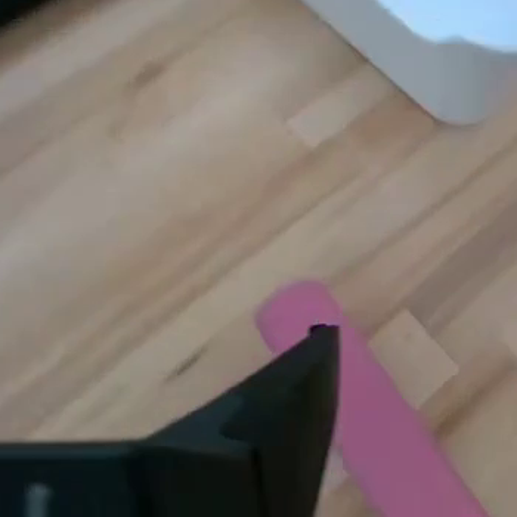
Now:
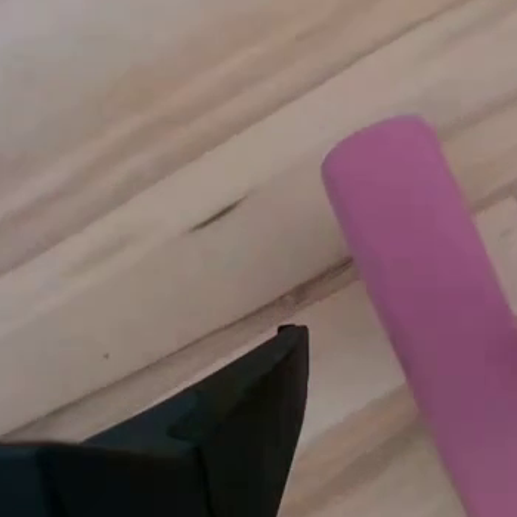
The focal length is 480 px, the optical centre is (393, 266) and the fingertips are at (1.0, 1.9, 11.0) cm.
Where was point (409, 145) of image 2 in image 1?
[312, 295]
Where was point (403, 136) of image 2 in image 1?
[306, 295]
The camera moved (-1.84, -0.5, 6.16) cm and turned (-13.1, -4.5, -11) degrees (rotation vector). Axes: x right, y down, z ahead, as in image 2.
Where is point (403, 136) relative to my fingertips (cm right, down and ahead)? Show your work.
Same point in image 1: (306, 295)
Lens distortion: small
With the camera's turn undone = (306, 295) rotated by (13.1, 4.5, 11) degrees = (350, 172)
Disparity in x = 350 - 403 = -53 px
Pixels from centre = 350 - 393 = -43 px
Depth = (focal length * move right - pixels from centre * move ahead) / disparity = (480 * (-1.84) - (-43) * 6.16) / (-53) = (-883.2 - (-264.88)) / (-53) = -618.32 / (-53) = 11.7 cm
Right of the camera = (x - centre x) * depth / focal length = (403 - 393) * 11.7 / 480 = 0.2 cm
Down from the camera = (y - centre y) * depth / focal length = (136 - 266) * 11.7 / 480 = -3.2 cm
From the fingertips = (right, down, depth) - fingertips = (0.2, -3.2, 11.7) - (1.0, 1.9, 11.0) = (-0.8, -5.1, 0.7) cm
Between the fingers? no
